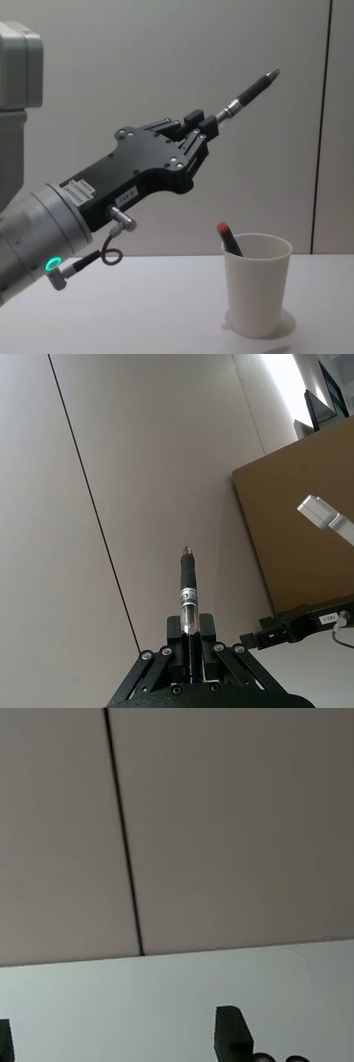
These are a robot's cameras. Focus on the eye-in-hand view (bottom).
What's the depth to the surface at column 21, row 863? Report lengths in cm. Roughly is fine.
About 41 cm.
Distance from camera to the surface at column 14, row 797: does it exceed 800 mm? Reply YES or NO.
NO.
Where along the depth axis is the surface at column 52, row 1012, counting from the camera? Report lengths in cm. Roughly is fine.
About 43 cm.
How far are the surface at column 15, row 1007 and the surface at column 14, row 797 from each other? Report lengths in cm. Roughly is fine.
About 19 cm.
